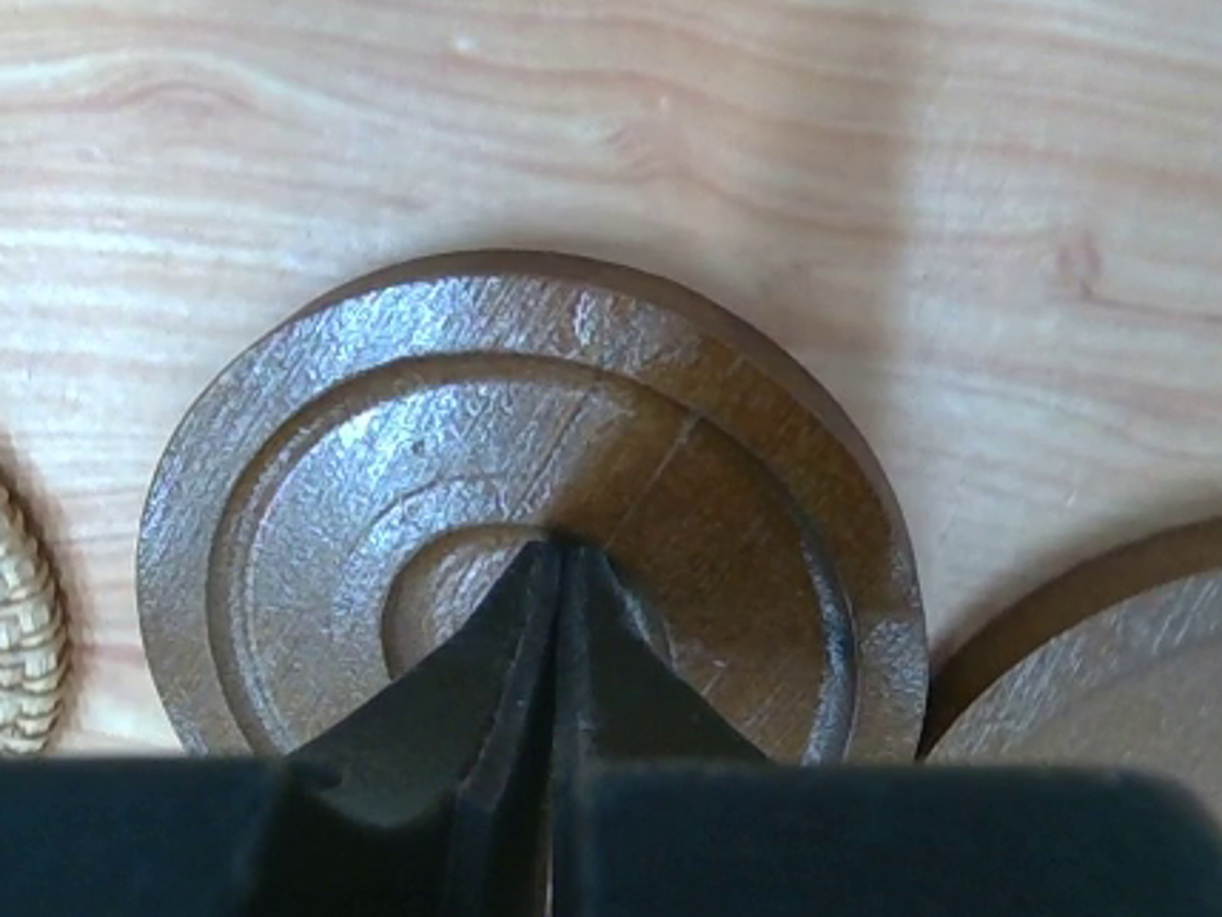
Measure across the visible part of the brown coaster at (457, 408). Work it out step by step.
Actual size ≈ 9.8 cm
Edge pixels: (150, 498), (896, 510)
Size in pixels = √((896 - 150)² + (510 - 498)²) = 746 px
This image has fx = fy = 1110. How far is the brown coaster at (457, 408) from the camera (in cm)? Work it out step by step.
Depth = focal length × actual size / size in pixels = 1110 × 9.8 / 746 = 14.6 cm
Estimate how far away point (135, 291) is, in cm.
15.0
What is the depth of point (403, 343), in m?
0.137
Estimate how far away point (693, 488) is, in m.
0.139
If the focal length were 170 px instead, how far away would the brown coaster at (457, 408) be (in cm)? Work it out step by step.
Depth = focal length × actual size / size in pixels = 170 × 9.8 / 746 = 2.2 cm
